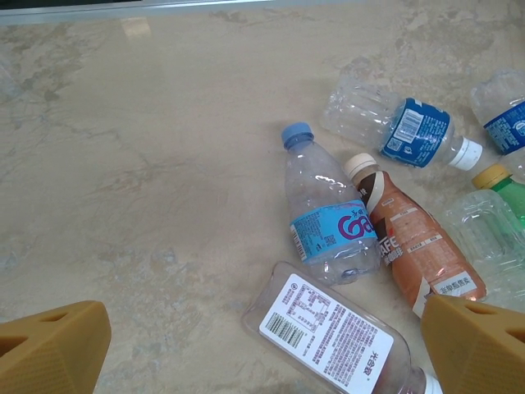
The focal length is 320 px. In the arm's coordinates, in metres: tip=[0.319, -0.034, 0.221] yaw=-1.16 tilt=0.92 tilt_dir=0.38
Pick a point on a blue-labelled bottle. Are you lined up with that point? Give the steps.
Blue-labelled bottle: pixel (328, 217)
Spot straight below the gripper: (249, 340)
Gap right in the picture ≈ 0.064 m
Gap up in the picture ≈ 0.095 m
Picture right, in the arm's axes = (cos(yaw), sin(yaw)) = (cos(-1.16), sin(-1.16)) = (0.399, -0.917)
Picture up, in the arm's axes = (-sin(yaw), cos(yaw)) = (0.917, 0.399)
Move = gap right × picture right + gap up × picture up = 0.064 × (0.399, -0.917) + 0.095 × (0.917, 0.399) = (0.113, -0.021) m
New position = tip + move = (0.319, -0.034) + (0.113, -0.021) = (0.432, -0.055) m
Distance to move = √(0.113² + (-0.021)²) = 0.115 m
Lined up (within 0.02 m)? 0.115 ≥ 0.02, so no
